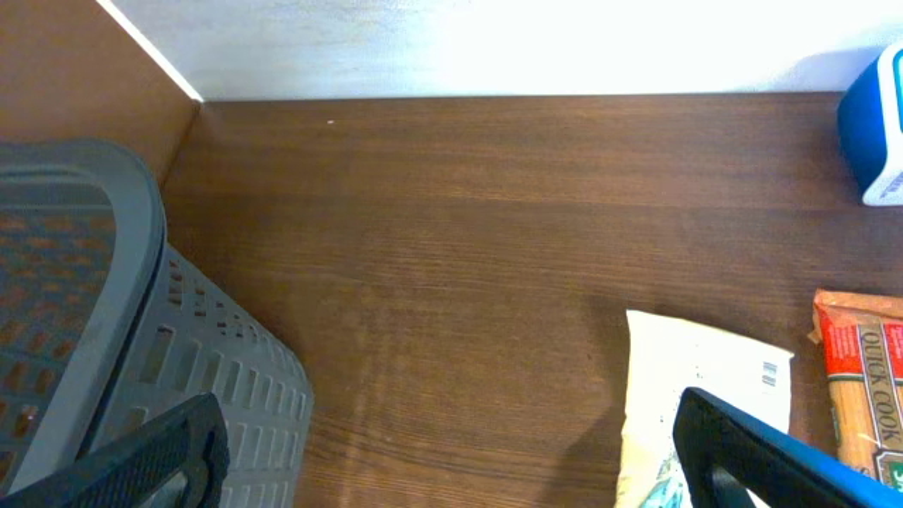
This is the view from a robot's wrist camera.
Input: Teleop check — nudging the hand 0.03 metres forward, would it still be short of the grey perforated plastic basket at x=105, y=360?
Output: yes
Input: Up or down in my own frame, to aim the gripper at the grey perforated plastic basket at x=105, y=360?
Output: You'd move down.
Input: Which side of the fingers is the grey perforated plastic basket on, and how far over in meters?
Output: Should be 0.127 metres to the left.
